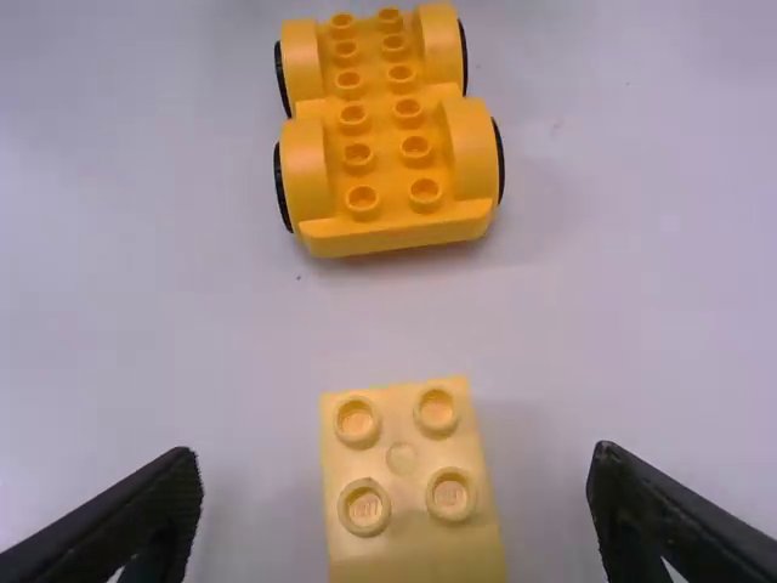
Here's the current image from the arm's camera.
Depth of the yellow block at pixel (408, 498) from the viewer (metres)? Roughly 0.091 metres
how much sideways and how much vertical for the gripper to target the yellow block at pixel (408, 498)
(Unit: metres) Right 0.003 metres and down 0.002 metres
